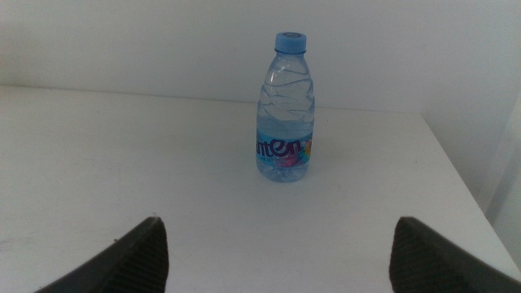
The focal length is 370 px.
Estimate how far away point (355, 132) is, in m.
0.564
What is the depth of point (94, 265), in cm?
8.5
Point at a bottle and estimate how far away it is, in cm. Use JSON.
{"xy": [286, 100], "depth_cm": 38.9}
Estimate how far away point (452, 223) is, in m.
0.387
